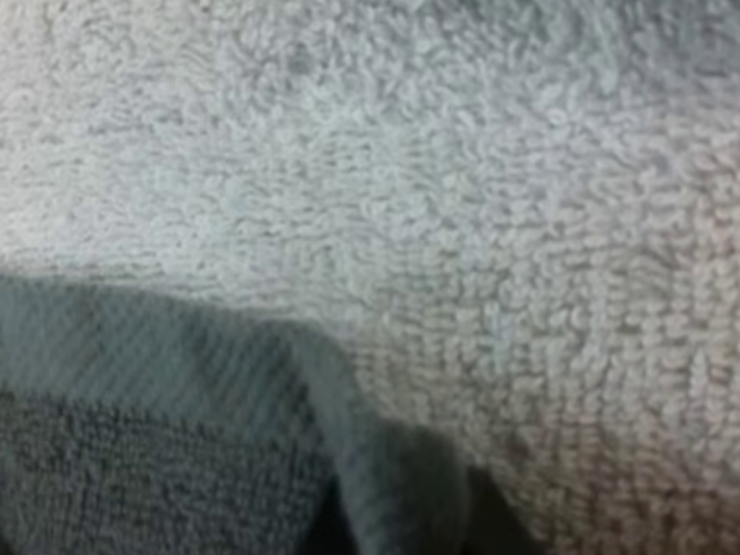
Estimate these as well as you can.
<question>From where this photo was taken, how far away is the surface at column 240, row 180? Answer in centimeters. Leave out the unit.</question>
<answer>13.1</answer>
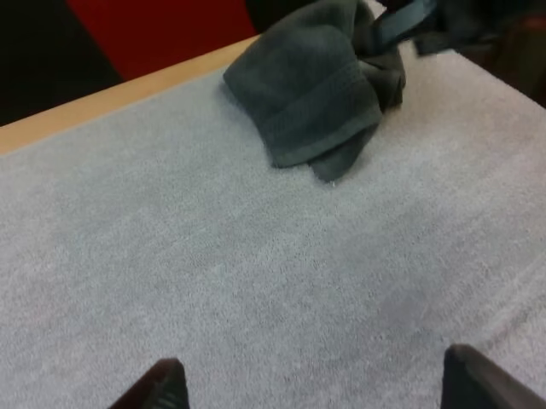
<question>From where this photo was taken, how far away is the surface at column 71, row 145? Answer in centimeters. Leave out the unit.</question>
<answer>55.5</answer>
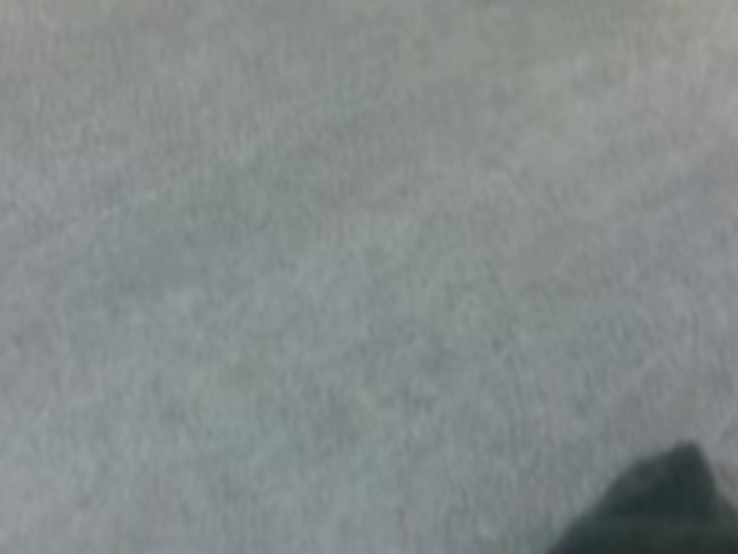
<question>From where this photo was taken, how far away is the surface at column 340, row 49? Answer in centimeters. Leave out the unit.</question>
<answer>53.6</answer>
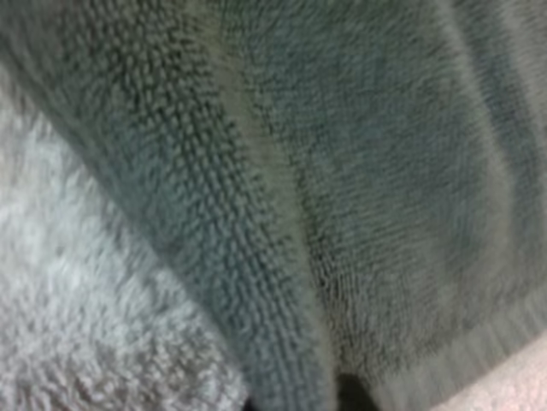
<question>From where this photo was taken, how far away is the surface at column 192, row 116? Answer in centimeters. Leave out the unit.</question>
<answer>10.4</answer>
